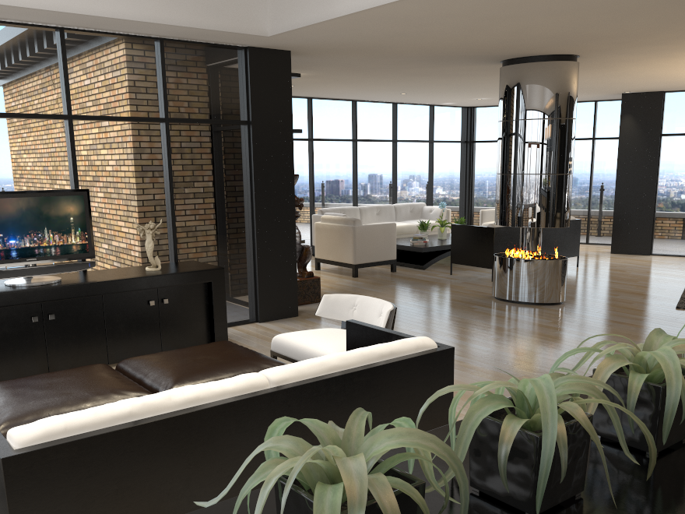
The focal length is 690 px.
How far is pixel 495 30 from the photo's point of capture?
612 cm

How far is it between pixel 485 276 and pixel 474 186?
5.20m

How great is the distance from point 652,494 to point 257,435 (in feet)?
5.86

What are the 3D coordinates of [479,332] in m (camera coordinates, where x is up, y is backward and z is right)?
(-0.74, -6.64, 1.33)

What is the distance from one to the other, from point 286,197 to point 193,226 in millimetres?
1052

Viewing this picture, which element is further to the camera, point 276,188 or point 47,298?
point 276,188

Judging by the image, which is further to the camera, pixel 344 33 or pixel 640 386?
pixel 344 33

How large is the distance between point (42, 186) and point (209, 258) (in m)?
1.67

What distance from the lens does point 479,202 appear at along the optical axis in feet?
48.3

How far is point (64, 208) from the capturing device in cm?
554

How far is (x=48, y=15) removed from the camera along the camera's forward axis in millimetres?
5369

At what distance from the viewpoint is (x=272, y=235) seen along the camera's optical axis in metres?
7.18

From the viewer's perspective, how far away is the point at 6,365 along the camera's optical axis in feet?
16.9

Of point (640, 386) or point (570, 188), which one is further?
point (570, 188)

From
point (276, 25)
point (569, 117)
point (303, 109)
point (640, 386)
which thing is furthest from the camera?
point (303, 109)

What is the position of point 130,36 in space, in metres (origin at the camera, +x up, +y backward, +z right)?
(1.90, -6.17, -1.84)

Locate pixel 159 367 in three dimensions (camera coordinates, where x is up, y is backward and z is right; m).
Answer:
(-0.65, -4.02, -1.07)

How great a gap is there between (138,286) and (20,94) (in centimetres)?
180

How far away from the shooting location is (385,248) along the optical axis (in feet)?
33.7

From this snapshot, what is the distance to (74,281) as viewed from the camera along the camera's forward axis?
17.9 ft

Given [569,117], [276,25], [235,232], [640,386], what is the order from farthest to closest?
[569,117] > [235,232] > [276,25] > [640,386]

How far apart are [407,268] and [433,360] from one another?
7600 mm

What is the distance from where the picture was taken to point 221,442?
258cm
